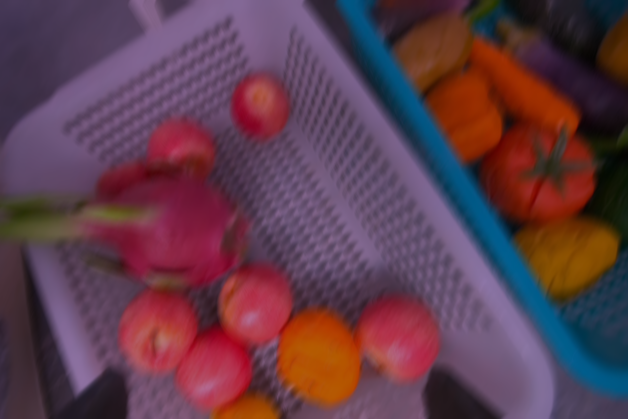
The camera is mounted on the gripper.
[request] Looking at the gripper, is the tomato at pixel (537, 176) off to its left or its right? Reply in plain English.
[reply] In the photo, the tomato at pixel (537, 176) is found to the right of the gripper.
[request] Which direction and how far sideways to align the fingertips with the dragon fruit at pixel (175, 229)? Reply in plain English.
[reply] Laterally, the dragon fruit at pixel (175, 229) lies away from the gripper tips by 6.9 cm to the left.
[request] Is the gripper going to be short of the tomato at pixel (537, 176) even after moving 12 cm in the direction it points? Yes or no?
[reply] yes
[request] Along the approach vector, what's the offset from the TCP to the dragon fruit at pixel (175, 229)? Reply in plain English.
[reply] The along-axis distance from the fingertips to the dragon fruit at pixel (175, 229) works out to 13.8 cm.
